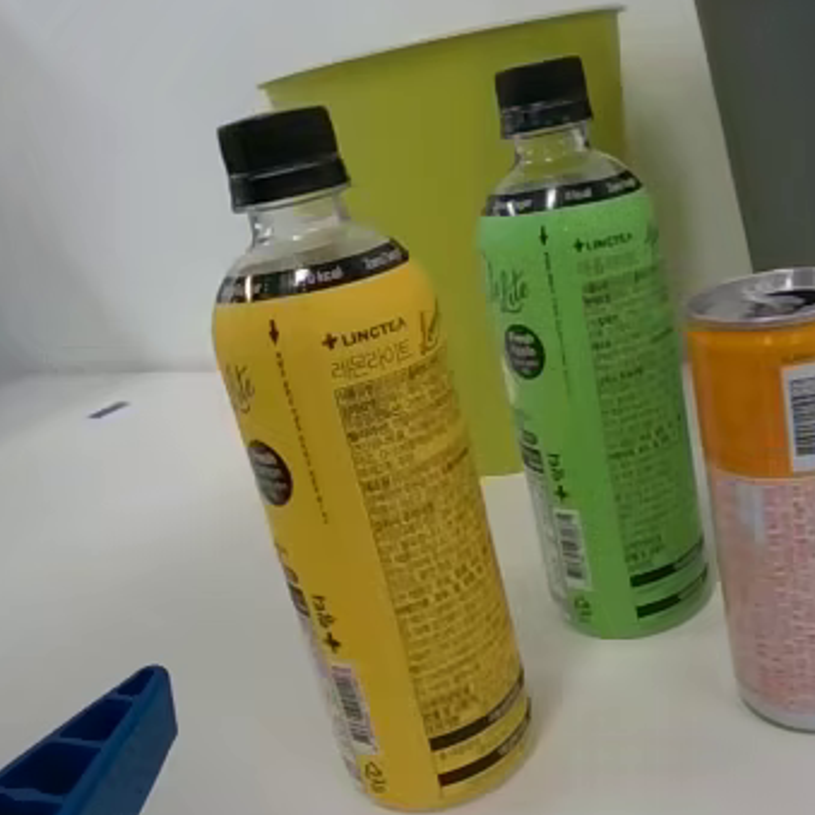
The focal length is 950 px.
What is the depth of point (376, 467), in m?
0.248
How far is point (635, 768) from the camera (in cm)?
28.9
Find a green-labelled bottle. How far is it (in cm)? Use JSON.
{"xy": [583, 316], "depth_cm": 30.8}
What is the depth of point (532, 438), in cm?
33.5
